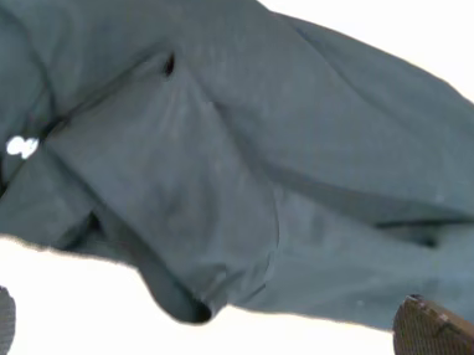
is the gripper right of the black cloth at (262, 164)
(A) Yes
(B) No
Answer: B
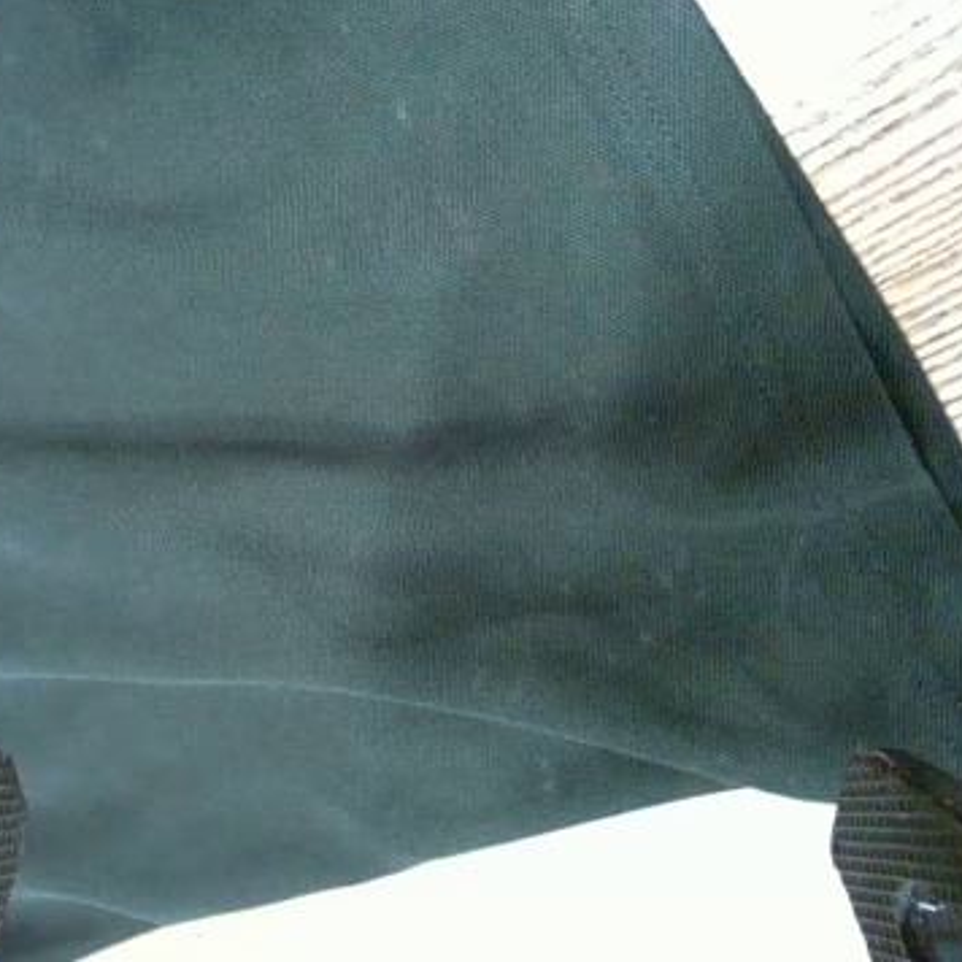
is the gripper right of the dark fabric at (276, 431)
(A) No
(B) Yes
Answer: B
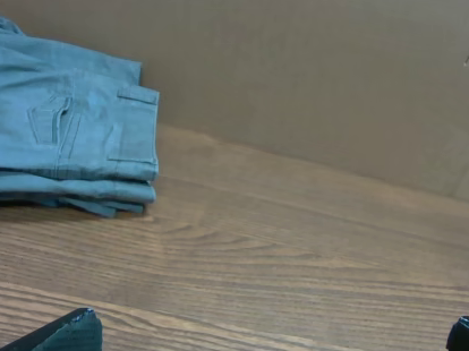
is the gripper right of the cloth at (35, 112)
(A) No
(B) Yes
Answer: B
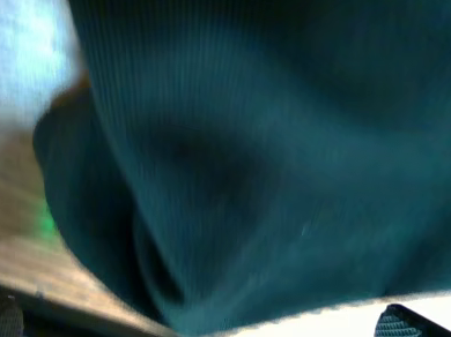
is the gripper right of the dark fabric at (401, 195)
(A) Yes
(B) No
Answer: B
